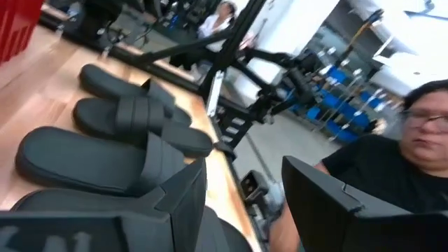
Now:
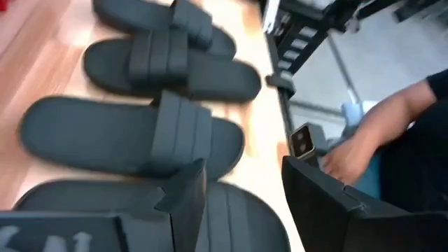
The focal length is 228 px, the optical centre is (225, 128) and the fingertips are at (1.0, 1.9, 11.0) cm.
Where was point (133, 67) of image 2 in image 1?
[120, 117]
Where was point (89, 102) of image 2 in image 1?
[81, 136]
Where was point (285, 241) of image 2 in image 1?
out of view
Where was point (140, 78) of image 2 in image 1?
[124, 127]
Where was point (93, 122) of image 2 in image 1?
[85, 151]
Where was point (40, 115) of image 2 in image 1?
[38, 140]
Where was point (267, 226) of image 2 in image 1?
[240, 245]
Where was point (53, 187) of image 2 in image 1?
[49, 195]
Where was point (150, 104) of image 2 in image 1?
[134, 146]
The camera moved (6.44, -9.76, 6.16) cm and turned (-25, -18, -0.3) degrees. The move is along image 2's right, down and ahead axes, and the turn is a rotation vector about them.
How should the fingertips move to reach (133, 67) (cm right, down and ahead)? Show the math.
In image 1: (120, 117)
Lens distortion: small
Corrected for the turn = (120, 117) rotated by (25, 18, 0.3) degrees = (192, 13)
Shift in x = 192 − 133 = 59 px
Pixels from centre = 192 − 225 = -33 px
Depth = (focal length × move right − pixels from centre × move ahead) / shift = (228 × 6.44 − (-33) × 6.16) / 59 = (1468.32 − (-203.28)) / 59 = 1671.6 / 59 = 28.3 cm
Right of the camera ≈ -11.6 cm
Down from the camera ≈ -7.6 cm
From the fingertips = (right, down, depth) − fingertips = (-11.6, -7.6, 28.3) − (1.0, 1.9, 11.0) = (-12.6, -9.5, 17.3) cm
Would closing now pinch that exact spot? no
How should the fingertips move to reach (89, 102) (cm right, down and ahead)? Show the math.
In image 1: (81, 136)
Lens distortion: small
Corrected for the turn = (81, 136) rotated by (25, 18, 0.3) degrees = (161, 36)
Shift in x = 161 − 89 = 72 px
Pixels from centre = 161 − 225 = -64 px
Depth = (focal length × move right − pixels from centre × move ahead) / shift = (228 × 6.44 − (-64) × 6.16) / 72 = (1468.32 − (-394.24)) / 72 = 1862.56 / 72 = 25.9 cm
Right of the camera ≈ -15.7 cm
Down from the camera ≈ -2.9 cm
From the fingertips = (right, down, depth) − fingertips = (-15.7, -2.9, 25.9) − (1.0, 1.9, 11.0) = (-16.7, -4.8, 14.9) cm
Would closing now pinch that exact spot? no
